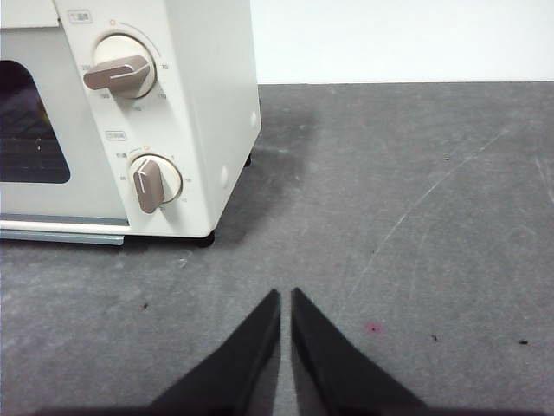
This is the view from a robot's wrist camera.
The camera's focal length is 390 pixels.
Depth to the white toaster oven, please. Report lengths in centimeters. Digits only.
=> 24.5
